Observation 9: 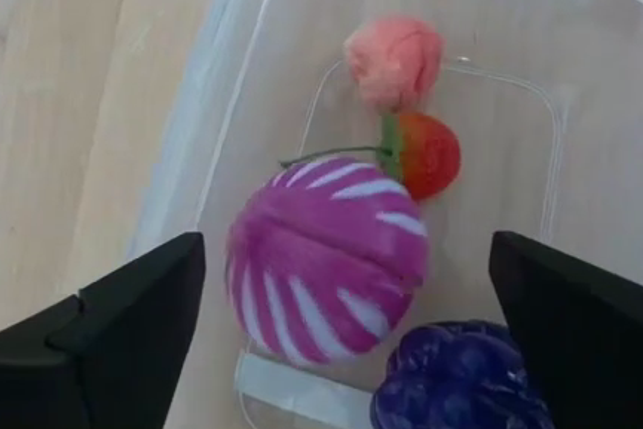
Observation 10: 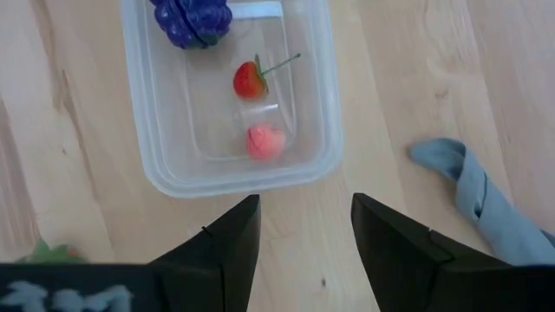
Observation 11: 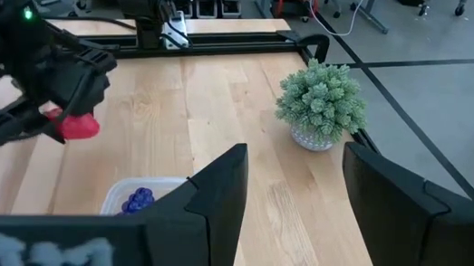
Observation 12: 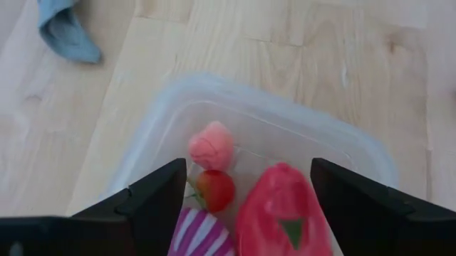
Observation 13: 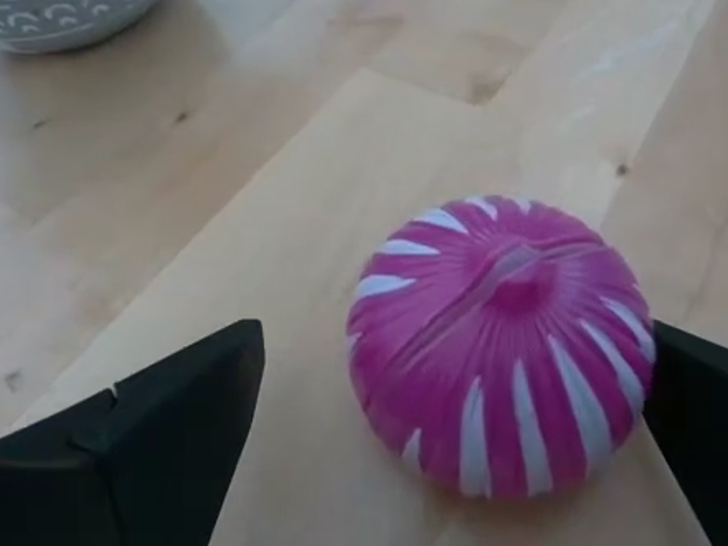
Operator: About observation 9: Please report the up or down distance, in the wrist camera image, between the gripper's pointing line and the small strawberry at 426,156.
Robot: Moving 1.3 centimeters up aligns it.
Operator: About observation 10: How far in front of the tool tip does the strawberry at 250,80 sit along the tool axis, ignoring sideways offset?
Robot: Looks like 11.5 centimeters.
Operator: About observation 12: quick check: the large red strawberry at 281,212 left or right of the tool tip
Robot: Going by the photo, right.
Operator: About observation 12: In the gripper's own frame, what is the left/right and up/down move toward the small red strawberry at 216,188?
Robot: About 1.8 centimeters left and 2.2 centimeters down.
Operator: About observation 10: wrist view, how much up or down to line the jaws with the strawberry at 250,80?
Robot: Jog 3.6 centimeters up.
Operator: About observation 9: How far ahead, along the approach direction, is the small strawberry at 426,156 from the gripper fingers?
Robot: 3.5 centimeters along the approach axis.
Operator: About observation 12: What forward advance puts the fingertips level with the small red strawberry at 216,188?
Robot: 1.7 centimeters more.
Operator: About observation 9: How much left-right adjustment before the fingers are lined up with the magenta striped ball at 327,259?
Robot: Should be 0.6 centimeters left.
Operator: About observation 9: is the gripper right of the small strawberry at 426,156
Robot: No
